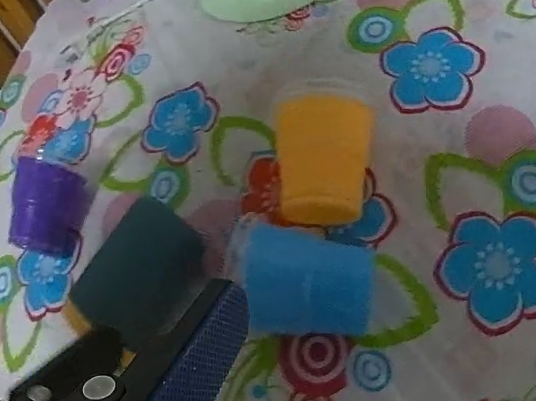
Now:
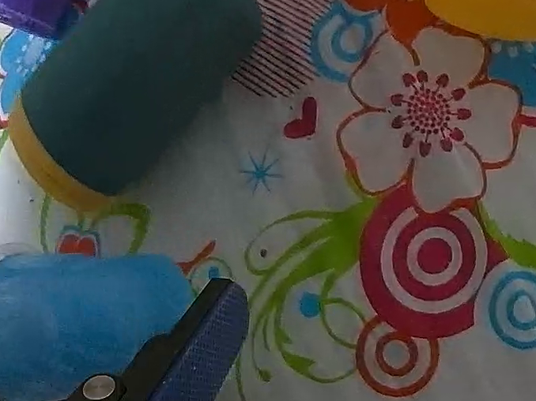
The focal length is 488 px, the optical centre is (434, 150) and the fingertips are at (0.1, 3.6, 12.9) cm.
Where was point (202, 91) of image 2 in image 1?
[176, 285]
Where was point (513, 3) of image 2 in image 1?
[325, 211]
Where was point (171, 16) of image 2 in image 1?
[151, 248]
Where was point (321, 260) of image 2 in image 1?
[259, 366]
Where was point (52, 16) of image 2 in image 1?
[60, 243]
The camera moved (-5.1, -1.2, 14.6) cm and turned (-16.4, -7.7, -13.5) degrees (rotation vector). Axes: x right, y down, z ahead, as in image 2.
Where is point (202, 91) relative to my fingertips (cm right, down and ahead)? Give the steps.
Same point in image 1: (176, 285)
Lens distortion: too large to triangulate
Estimated depth ≈ 16.8 cm
Right of the camera ≈ -8.7 cm
Down from the camera ≈ -2.2 cm
Offset = (right, down, depth) − fingertips = (-8.7, -2.2, 16.8) − (0.1, 3.6, 12.9) = (-8.8, -5.8, 3.9) cm
Would closing now pinch that exact spot? no
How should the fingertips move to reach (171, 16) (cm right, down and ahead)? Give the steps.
Same point in image 1: (151, 248)
Lens distortion: too large to triangulate
Estimated depth ≈ 15.0 cm
Right of the camera ≈ -9.3 cm
Down from the camera ≈ -4.7 cm
Offset = (right, down, depth) − fingertips = (-9.3, -4.7, 15.0) − (0.1, 3.6, 12.9) = (-9.4, -8.3, 2.1) cm
Would closing now pinch that exact spot? no
